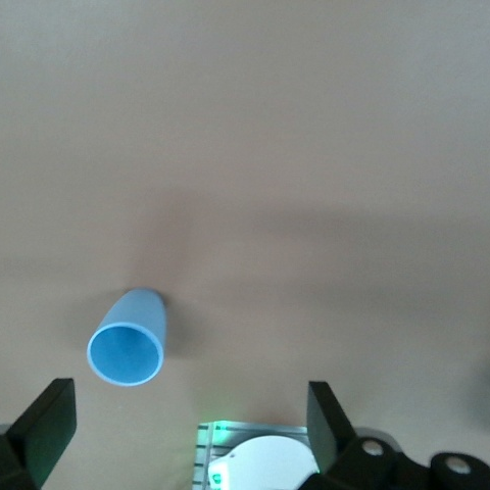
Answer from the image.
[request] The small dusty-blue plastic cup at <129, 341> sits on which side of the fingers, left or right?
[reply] left
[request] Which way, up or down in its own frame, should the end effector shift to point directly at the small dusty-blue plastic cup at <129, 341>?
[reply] down
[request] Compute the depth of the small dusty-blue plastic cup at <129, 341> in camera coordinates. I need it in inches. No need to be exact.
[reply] 19 in
